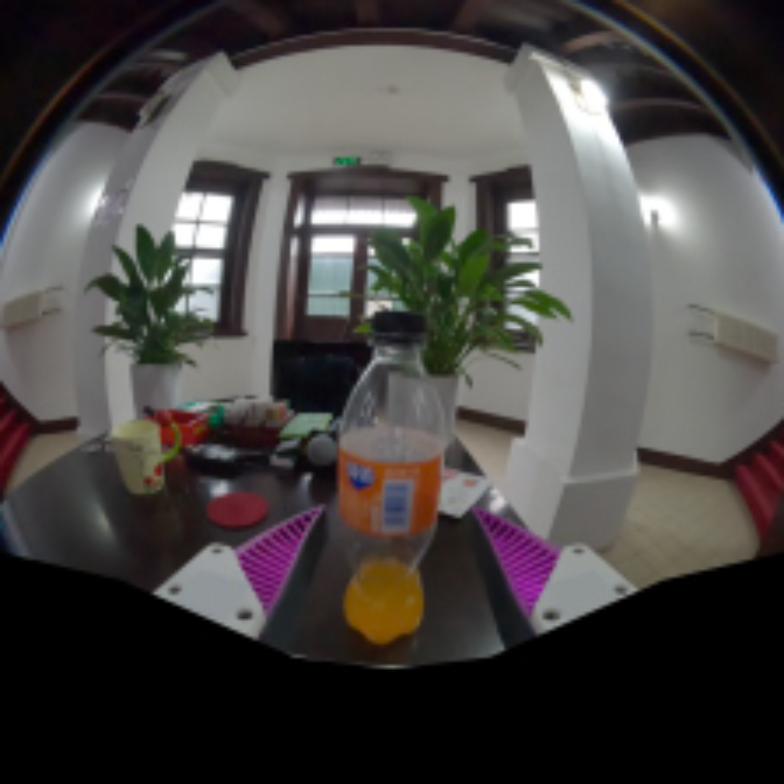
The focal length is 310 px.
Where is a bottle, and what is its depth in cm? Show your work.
Pixel: (393, 428)
Opposite edges: (341, 477), (439, 477)
Size in pixels = 439 − 341 = 98 px
Actual size ≈ 5.1 cm
Distance = focal length × actual size / size in pixels = 310 × 5.1 / 98 = 16.1 cm
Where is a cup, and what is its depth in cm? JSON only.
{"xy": [141, 456], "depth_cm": 31.0}
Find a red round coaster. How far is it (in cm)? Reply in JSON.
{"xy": [236, 509], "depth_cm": 34.6}
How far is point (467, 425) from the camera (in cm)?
342.7
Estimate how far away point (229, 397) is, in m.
3.360
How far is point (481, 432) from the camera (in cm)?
316.5
